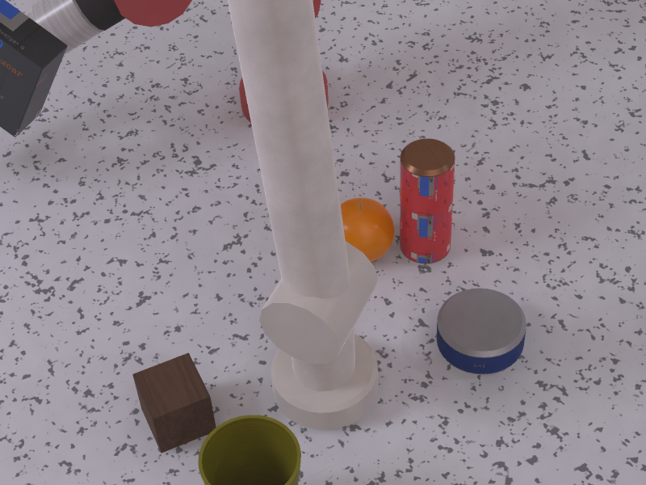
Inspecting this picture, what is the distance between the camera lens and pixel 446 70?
1494 mm

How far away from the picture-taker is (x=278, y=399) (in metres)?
1.157

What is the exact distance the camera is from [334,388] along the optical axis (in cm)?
113.9

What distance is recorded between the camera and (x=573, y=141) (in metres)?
1.402

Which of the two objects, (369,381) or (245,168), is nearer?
(369,381)

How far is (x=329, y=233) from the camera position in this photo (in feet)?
3.275

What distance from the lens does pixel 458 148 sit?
4.600 feet

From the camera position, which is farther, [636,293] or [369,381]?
[636,293]

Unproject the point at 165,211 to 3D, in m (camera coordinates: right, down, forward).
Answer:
(-0.171, -0.034, 1.354)

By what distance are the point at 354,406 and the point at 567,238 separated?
1.054 ft

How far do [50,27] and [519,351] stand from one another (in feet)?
1.836

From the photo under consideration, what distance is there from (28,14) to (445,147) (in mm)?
446

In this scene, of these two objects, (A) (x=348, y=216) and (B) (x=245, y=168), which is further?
(B) (x=245, y=168)

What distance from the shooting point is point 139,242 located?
1.325 m

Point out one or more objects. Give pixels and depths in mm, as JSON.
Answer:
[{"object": "cube", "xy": [174, 402], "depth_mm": 1114}]

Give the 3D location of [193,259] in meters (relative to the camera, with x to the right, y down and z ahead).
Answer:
(-0.136, 0.017, 1.305)

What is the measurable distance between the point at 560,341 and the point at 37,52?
566 mm

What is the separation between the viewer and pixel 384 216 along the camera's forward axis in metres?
1.259
